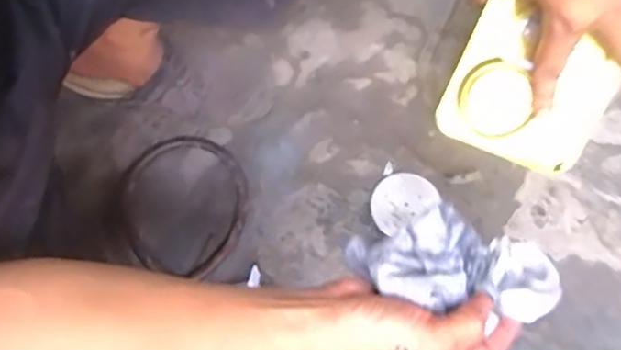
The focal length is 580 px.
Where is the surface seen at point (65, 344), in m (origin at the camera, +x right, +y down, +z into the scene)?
(-0.138, 0.095, 0.325)

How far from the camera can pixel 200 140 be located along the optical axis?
0.715 m

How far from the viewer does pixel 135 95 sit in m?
0.662

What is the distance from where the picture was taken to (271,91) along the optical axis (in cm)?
73.4

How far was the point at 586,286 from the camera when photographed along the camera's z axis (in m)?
0.666

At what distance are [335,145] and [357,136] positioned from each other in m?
0.028

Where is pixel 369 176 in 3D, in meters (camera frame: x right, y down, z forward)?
(0.068, 0.002, 0.680)

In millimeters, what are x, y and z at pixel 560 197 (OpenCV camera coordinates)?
(297, 26, 697)

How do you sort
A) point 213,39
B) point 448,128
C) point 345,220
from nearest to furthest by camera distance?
point 448,128 → point 345,220 → point 213,39

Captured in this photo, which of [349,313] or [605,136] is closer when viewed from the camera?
[349,313]

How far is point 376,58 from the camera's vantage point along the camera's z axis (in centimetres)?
75.1

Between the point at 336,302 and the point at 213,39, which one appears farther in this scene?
the point at 213,39

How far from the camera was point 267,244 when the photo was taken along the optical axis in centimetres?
66.3

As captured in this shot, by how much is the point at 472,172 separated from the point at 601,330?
22.1 centimetres

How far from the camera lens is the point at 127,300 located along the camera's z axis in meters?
0.351

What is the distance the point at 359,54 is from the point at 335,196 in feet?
0.646

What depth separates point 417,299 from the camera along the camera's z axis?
1.304ft

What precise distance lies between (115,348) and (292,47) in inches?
19.48

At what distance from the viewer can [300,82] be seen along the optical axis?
2.410 ft

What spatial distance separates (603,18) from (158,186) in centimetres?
51.3

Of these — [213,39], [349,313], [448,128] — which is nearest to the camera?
[349,313]

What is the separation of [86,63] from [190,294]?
350 millimetres

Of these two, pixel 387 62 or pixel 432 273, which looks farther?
pixel 387 62
